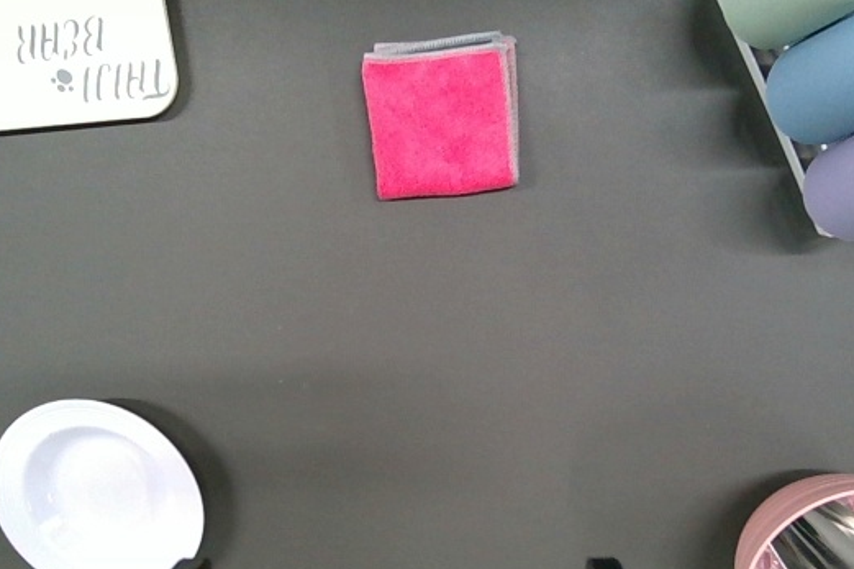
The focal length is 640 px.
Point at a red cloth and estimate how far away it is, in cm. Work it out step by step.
Location: (441, 100)
Opposite edges: (436, 42), (452, 194)
Span in the image = sqrt((452 - 436)**2 + (194 - 42)**2) = 153 px
True span ~ 12.2 cm
Depth = focal length * true span / span in the image = 640 * 12.2 / 153 = 51.0 cm
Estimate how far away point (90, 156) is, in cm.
57.0
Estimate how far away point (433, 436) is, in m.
0.614
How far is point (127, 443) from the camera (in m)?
0.624
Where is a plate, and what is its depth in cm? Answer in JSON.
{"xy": [94, 494], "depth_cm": 64.8}
